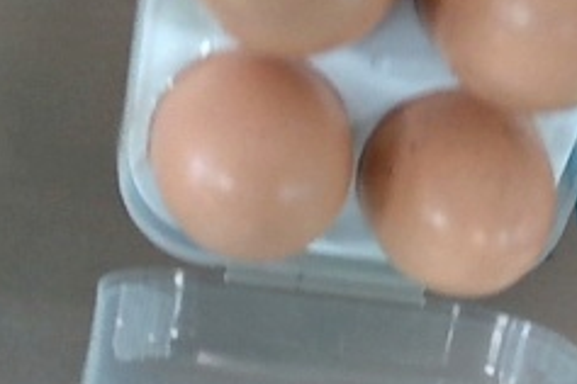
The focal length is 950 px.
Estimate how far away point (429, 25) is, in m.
0.19
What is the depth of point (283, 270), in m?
0.23
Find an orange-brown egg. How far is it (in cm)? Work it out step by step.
Pixel: (456, 188)
Endpoints: (415, 101), (507, 285)
Size in the image = sqrt((507 - 415)^2 + (285 - 101)^2) = 206 px
Real size: about 4.5 cm
Depth = focal length * real size / size in the image = 950 * 4.5 / 206 = 20.8 cm
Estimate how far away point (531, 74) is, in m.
0.18
